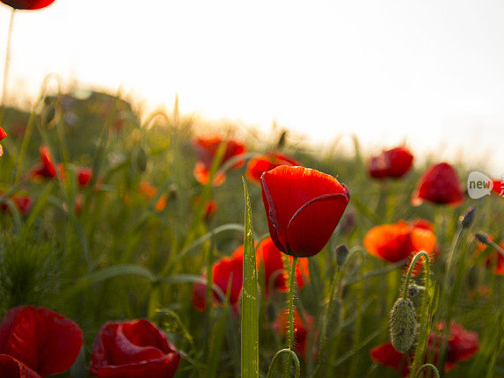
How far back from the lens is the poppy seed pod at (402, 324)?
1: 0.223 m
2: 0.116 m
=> 1: 0.223 m
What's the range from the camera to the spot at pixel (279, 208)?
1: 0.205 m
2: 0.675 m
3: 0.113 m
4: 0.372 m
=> 1: 0.205 m
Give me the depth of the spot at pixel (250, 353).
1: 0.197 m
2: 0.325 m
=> 1: 0.197 m
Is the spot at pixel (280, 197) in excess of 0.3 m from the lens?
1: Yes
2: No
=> 2: No
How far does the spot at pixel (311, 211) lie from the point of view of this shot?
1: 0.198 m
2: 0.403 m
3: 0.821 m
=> 1: 0.198 m
